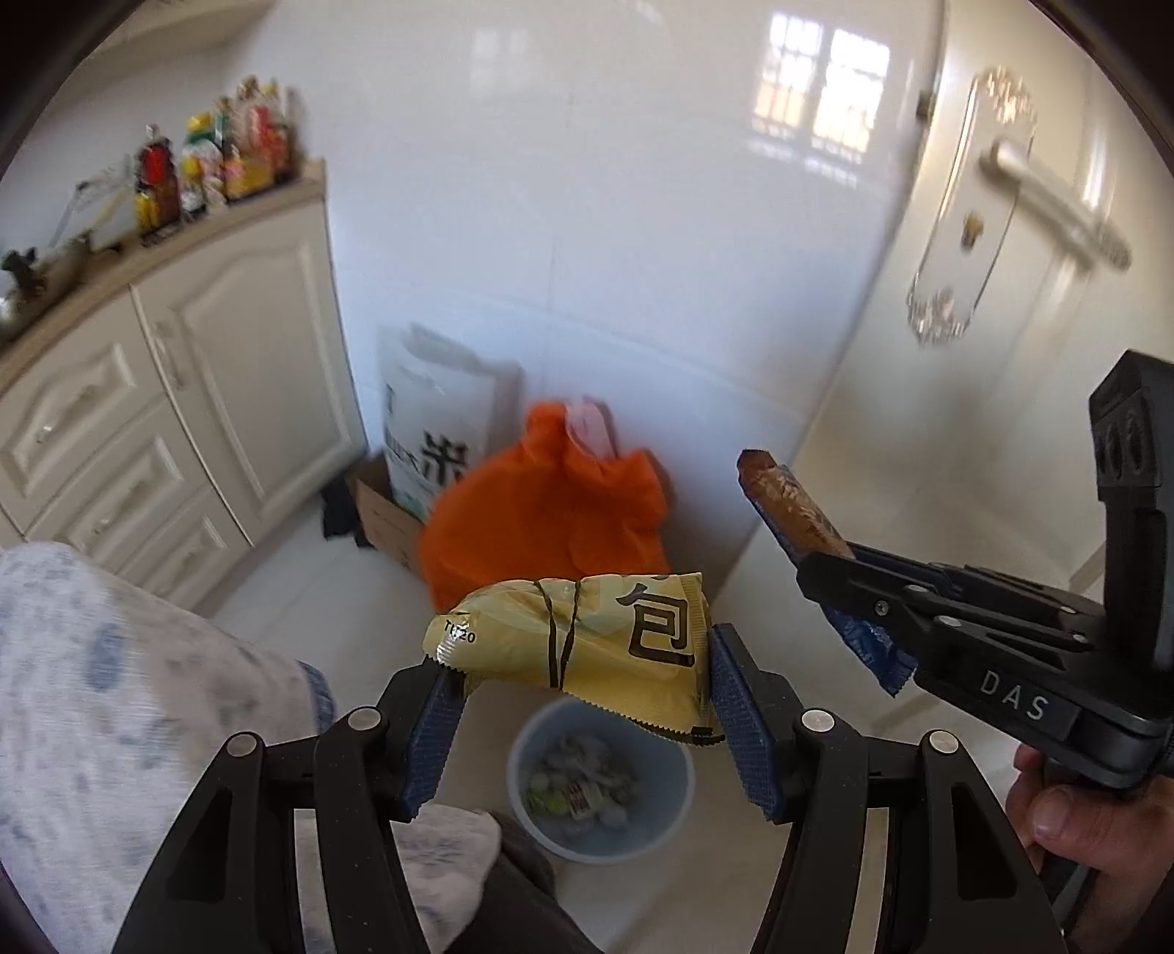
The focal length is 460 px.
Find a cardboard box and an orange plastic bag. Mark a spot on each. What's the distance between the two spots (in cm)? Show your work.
Cardboard box: at (393, 531), depth ~ 88.2 cm
Orange plastic bag: at (544, 508), depth ~ 64.3 cm
Offset in the image plane ~ 34.1 cm
Depth offset = 88.2 - 64.3 = 23.9 cm
Distance = sqrt(offset in the image plane**2 + depth offset**2) = sqrt(34.1**2 + 23.9**2) = 41.6 cm
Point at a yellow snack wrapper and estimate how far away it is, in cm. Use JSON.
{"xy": [625, 643], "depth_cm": 10.2}
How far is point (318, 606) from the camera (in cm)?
88.0
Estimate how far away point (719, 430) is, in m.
0.588
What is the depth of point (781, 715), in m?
0.077
